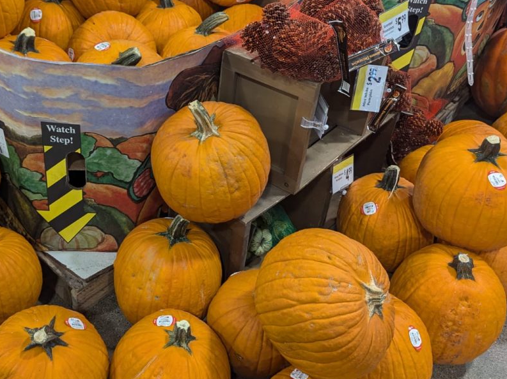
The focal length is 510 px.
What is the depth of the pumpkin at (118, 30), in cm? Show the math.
Edges: (69, 46), (153, 37)
Actual size ≈ 32.8 cm
Size in pixels = √((153 - 69)² + (46 - 37)²) = 84 px
Distance = focal length · actual size / size in pixels = 510 · 32.8 / 84 = 199.1 cm
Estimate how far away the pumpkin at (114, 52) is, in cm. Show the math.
Edges: (82, 52), (161, 58)
Actual size ≈ 27.3 cm
Size in pixels = √((161 - 82)² + (58 - 52)²) = 79 px
Distance = focal length · actual size / size in pixels = 510 · 27.3 / 79 = 176.2 cm
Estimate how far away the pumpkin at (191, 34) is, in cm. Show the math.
Edges: (161, 53), (229, 19)
Actual size ≈ 28.2 cm
Size in pixels = √((229 - 161)² + (53 - 19)²) = 76 px
Distance = focal length · actual size / size in pixels = 510 · 28.2 / 76 = 189.2 cm
